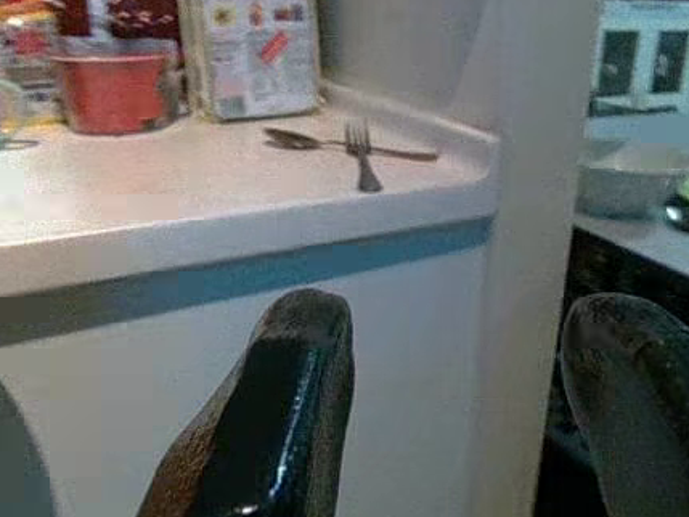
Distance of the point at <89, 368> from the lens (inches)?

Estimated at 18.5in.

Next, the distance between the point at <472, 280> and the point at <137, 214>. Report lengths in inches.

Estimated: 11.3in.

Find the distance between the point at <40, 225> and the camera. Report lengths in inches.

The camera is 17.3in from the point at <40, 225>.

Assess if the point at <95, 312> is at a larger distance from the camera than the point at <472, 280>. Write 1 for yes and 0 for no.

0

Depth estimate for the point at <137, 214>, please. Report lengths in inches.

It's 18.1in away.

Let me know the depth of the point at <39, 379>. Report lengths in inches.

About 18.1in.

